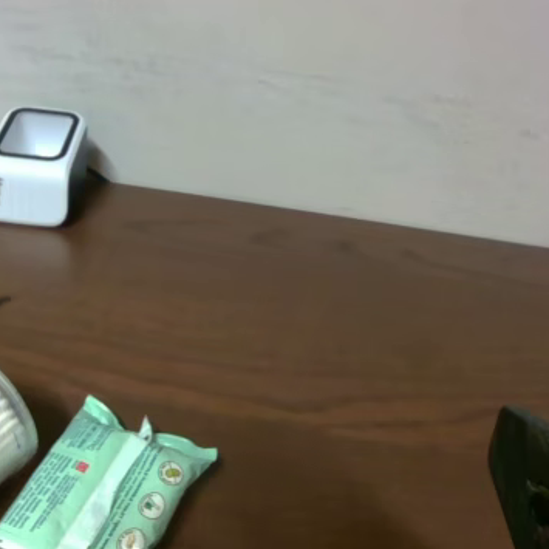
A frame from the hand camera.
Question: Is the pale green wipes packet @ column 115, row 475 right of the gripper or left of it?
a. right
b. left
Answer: b

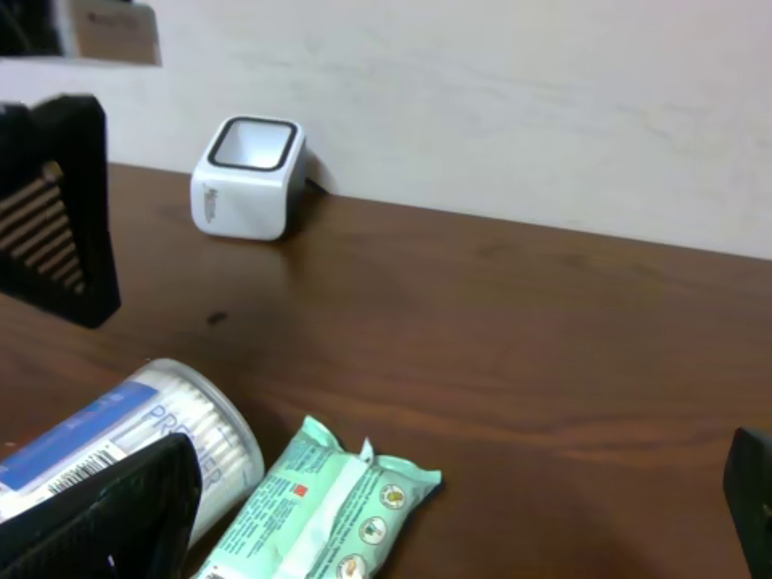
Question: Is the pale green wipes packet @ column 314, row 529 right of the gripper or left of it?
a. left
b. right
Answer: a

